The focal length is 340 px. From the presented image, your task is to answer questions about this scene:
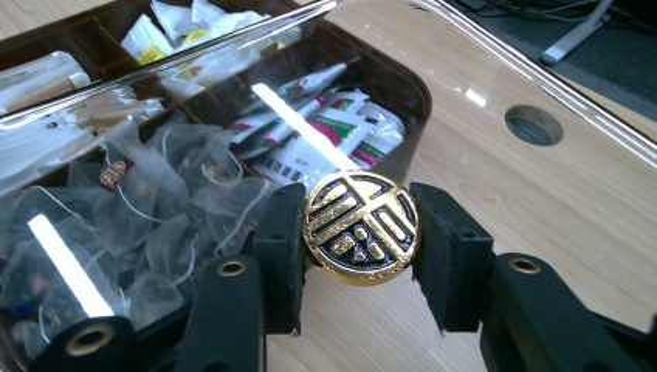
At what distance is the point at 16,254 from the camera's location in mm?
161

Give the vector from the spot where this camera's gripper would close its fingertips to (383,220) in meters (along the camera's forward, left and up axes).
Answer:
(-0.020, -0.006, -0.003)

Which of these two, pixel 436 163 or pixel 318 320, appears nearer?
pixel 318 320

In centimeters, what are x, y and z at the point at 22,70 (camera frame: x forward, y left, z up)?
(23.8, 21.7, 8.2)

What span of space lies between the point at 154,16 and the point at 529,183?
336mm

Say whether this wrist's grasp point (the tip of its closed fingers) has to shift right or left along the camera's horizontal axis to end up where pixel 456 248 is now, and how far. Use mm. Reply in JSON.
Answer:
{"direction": "right", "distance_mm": 19}

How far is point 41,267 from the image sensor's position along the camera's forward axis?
0.521 ft

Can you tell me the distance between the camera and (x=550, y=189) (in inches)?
10.05

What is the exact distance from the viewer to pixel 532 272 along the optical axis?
2.57 inches

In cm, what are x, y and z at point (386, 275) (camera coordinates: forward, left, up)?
(8.6, -1.5, -2.3)

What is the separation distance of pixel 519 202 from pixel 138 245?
0.820 feet

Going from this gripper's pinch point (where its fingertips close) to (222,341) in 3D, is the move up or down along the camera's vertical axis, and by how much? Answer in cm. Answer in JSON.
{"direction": "down", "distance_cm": 1.7}

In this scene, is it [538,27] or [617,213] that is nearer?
[617,213]

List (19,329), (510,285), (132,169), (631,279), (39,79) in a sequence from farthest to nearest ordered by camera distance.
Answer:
(39,79) > (631,279) > (132,169) > (19,329) > (510,285)

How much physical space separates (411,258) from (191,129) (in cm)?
16.4

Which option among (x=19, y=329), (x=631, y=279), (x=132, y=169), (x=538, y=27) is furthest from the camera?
(x=538, y=27)

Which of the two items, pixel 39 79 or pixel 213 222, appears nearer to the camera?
pixel 213 222

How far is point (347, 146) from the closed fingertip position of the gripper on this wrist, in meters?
0.10

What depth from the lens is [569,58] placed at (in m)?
1.39

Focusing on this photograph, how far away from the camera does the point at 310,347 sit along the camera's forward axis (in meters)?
0.19

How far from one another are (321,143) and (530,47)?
1612 millimetres

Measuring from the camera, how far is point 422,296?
20.8cm

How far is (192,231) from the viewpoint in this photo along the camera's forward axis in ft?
0.56

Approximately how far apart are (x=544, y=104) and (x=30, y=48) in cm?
42.3

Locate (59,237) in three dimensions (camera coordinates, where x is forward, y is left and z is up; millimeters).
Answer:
(165, 133, -26)

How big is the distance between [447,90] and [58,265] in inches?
12.31

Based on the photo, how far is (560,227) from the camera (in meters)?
0.24
